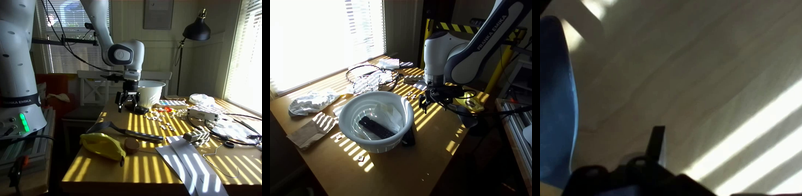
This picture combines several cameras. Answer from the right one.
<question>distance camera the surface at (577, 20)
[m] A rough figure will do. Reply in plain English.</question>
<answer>In this image, the depth of the surface at (577, 20) is roughly 0.21 m.</answer>
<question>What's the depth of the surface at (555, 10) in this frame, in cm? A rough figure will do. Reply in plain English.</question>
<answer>The estimated depth of the surface at (555, 10) from the camera is 21 cm.</answer>
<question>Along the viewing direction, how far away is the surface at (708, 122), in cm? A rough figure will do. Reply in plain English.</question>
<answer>Relative to the camera, the surface at (708, 122) sits at a depth of 21 cm.</answer>
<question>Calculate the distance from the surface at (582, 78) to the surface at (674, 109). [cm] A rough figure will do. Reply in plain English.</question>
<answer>From the surface at (582, 78) to the surface at (674, 109) it is 8 cm.</answer>
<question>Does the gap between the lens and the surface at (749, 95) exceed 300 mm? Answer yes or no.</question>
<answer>No.</answer>
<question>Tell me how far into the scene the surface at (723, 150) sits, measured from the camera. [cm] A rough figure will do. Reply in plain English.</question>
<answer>The distance from the camera to the surface at (723, 150) is 22 cm.</answer>
